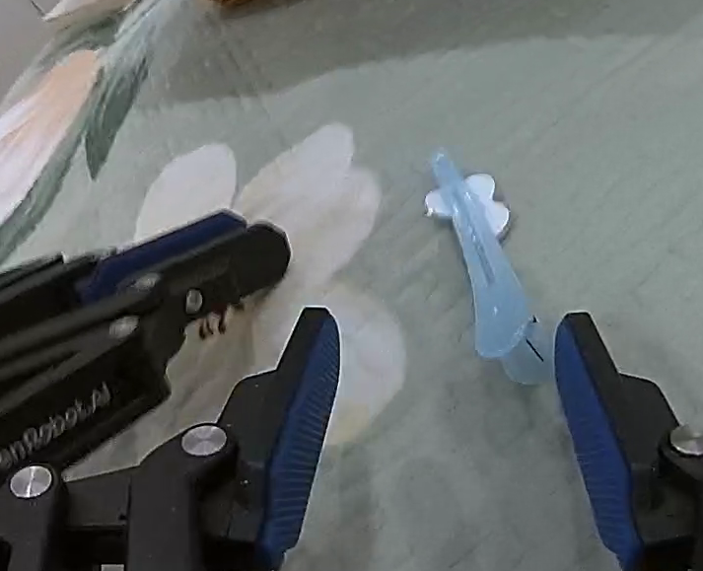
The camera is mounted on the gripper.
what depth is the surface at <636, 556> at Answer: approx. 2.7in
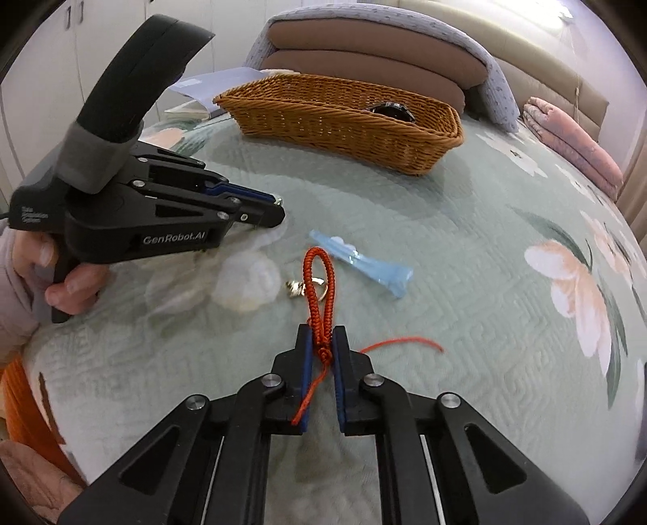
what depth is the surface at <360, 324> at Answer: approx. 5.4in
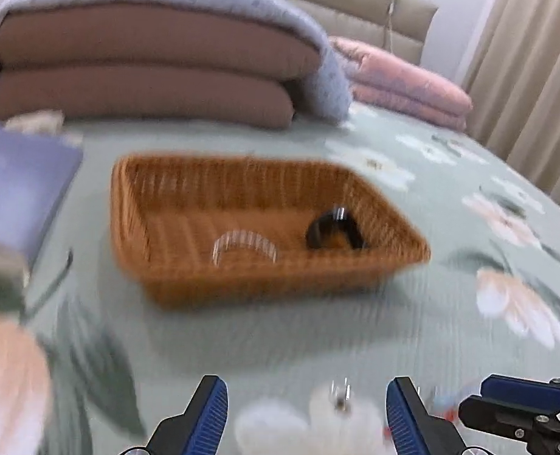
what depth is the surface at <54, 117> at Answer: approx. 19.5in
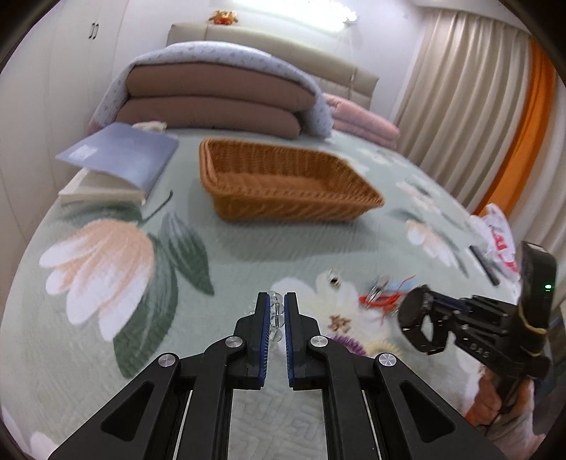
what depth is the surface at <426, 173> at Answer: approx. 65.3in
